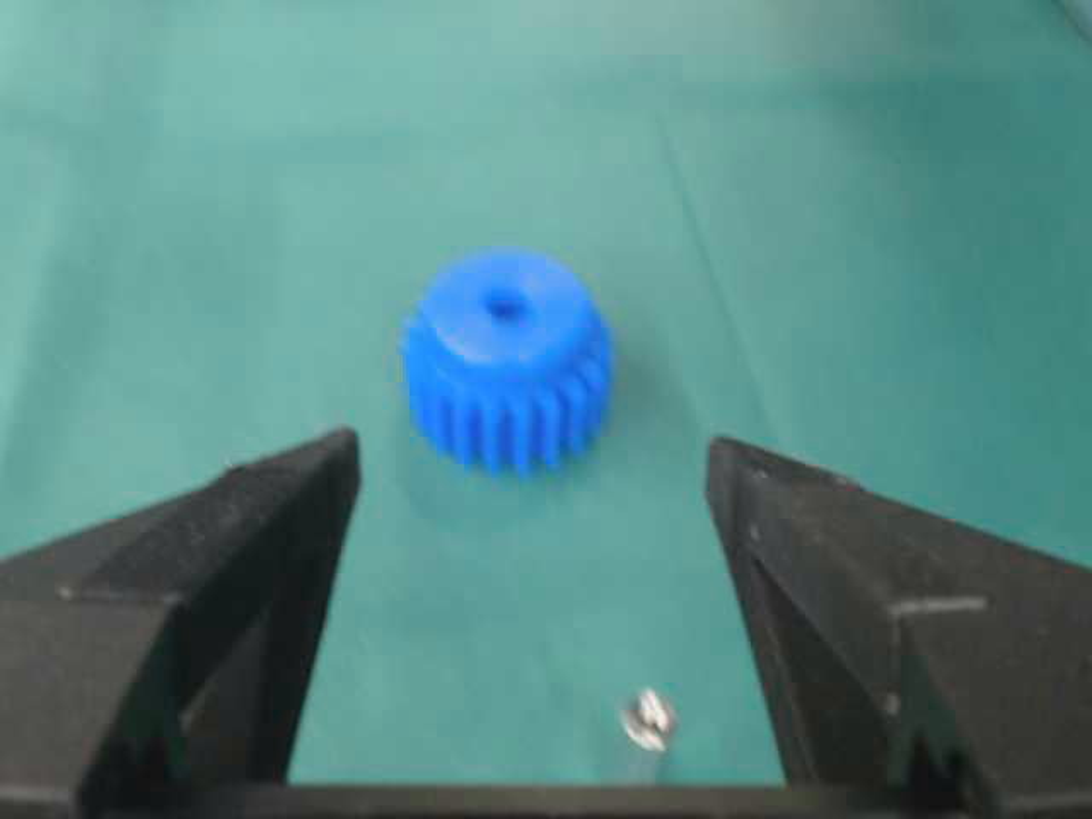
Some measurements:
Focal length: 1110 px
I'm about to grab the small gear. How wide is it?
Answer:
about 63 millimetres
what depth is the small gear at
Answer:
about 323 millimetres
